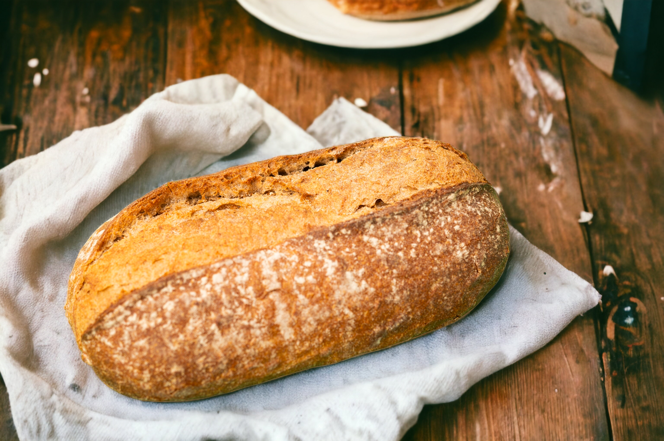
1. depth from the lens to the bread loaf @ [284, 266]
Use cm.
Somewhere near 43.2cm.
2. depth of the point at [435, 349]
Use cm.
Somewhere near 48.3cm.
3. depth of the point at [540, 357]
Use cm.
Somewhere near 49.9cm.
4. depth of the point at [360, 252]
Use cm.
Somewhere near 44.1cm.
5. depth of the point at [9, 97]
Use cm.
Somewhere near 59.5cm.
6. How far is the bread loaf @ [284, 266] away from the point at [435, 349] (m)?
Just about 0.124m.
